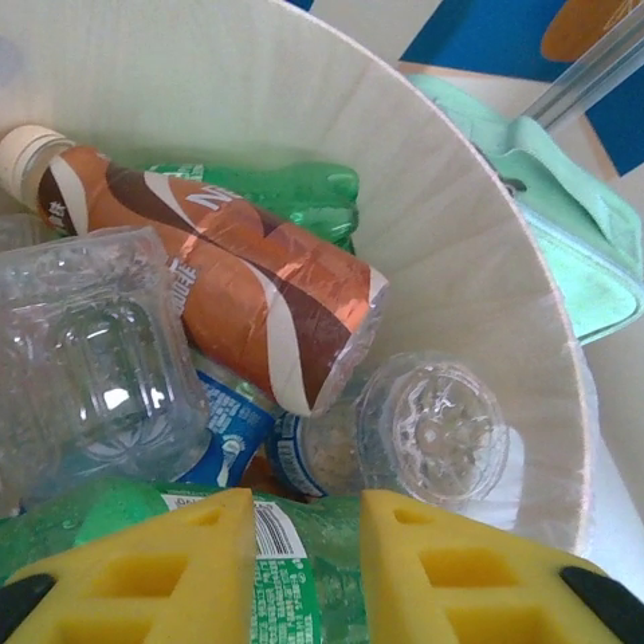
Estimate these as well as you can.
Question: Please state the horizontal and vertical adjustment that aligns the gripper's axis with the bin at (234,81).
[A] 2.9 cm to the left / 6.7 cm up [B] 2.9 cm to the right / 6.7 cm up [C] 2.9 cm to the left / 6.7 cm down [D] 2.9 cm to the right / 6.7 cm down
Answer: [A]

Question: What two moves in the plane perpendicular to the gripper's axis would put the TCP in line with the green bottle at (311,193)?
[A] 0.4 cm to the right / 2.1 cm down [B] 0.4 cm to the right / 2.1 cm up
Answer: [B]

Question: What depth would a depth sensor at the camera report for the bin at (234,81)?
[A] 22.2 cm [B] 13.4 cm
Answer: [A]

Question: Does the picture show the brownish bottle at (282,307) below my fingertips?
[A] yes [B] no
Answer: [B]

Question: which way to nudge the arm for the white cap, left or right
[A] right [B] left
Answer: [B]

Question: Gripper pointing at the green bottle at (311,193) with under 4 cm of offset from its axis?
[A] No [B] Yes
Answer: [B]

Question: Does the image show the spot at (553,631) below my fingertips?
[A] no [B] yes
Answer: [B]

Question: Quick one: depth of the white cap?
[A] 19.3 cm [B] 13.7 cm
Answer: [A]

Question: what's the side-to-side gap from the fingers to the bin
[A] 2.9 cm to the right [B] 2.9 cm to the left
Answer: [B]

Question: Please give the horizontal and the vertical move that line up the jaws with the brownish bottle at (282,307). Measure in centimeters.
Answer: 0.6 cm to the left / 0.5 cm up

